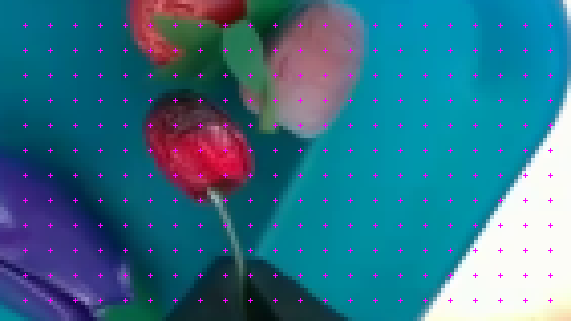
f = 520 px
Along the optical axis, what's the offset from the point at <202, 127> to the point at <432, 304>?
0.065 m.
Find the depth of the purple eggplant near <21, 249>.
0.112 m.
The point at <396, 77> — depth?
0.139 m.
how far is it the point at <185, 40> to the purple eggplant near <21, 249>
0.061 m.
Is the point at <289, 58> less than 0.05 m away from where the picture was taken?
No.
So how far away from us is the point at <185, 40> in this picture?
0.099 m.
